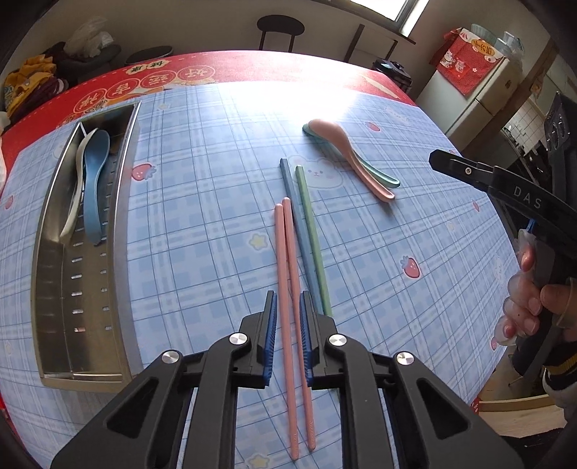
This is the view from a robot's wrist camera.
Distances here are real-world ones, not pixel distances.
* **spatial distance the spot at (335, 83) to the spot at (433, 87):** 1597 mm
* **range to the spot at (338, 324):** 172 mm
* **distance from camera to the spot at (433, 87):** 1168 mm
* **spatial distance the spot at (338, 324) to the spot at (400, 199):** 182 mm
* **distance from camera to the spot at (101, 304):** 128 mm
